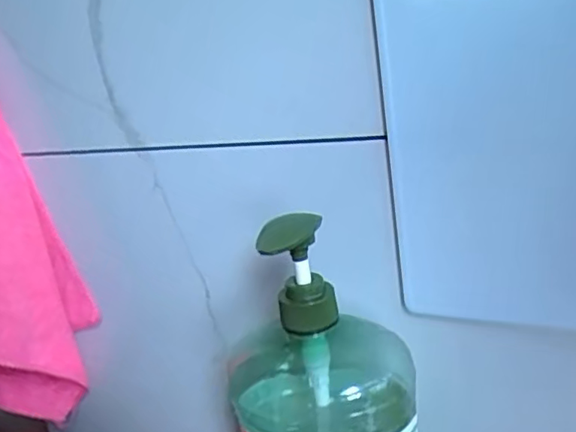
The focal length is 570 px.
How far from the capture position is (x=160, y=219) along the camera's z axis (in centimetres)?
50.2

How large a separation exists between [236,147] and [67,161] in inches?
10.08

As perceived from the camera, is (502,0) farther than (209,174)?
No

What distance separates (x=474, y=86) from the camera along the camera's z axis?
48.5 centimetres

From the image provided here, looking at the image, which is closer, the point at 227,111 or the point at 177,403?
the point at 227,111

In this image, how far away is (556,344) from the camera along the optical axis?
0.364 metres

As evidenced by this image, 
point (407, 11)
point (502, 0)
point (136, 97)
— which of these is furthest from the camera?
point (136, 97)

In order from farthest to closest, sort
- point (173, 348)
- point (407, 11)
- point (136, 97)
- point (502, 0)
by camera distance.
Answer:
point (173, 348) > point (136, 97) > point (407, 11) > point (502, 0)

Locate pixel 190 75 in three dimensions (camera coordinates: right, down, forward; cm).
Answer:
(-7.3, -10.7, 43.3)

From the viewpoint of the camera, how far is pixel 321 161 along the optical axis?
1.329ft

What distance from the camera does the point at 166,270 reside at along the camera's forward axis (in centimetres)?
52.4

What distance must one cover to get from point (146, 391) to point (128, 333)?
61mm

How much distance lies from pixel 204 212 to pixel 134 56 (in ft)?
0.456

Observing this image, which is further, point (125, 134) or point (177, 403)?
point (177, 403)

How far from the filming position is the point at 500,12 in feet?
1.185

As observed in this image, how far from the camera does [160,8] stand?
0.408 meters

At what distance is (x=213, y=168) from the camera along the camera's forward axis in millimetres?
450

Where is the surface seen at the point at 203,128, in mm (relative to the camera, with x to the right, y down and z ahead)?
(-69, -72, 470)

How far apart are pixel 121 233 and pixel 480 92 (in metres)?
0.365

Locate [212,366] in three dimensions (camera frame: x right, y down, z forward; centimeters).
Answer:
(-6.7, 13.4, 51.5)

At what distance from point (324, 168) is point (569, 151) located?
0.198 meters

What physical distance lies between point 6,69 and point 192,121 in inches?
7.47

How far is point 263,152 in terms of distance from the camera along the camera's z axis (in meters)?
0.418
